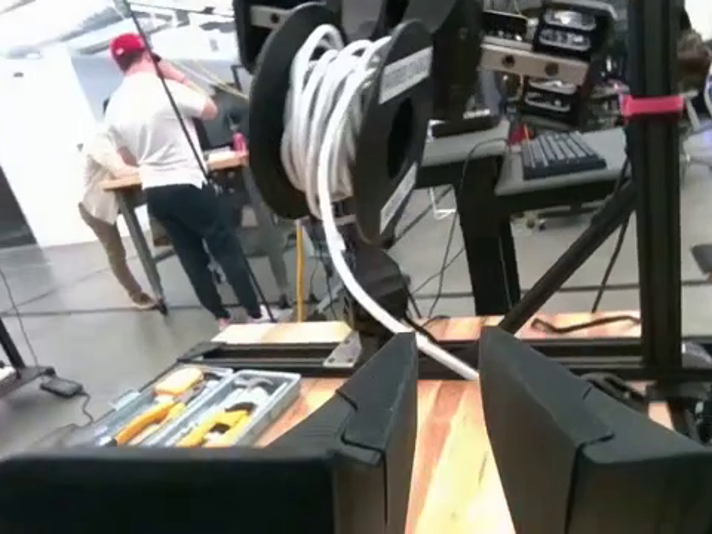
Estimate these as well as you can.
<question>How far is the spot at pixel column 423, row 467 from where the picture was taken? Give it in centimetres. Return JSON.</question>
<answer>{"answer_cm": 49.6}</answer>
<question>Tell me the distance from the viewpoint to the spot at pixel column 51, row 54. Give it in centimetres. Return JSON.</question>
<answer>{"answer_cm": 482.8}</answer>
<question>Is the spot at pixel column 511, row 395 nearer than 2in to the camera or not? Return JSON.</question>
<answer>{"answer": false}</answer>
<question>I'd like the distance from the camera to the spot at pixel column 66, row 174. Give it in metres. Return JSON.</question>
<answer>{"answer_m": 5.102}</answer>
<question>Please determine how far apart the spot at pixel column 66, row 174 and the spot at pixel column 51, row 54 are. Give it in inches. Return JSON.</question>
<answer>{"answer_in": 43.8}</answer>
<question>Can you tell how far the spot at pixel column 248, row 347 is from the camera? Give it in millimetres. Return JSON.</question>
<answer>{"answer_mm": 857}</answer>
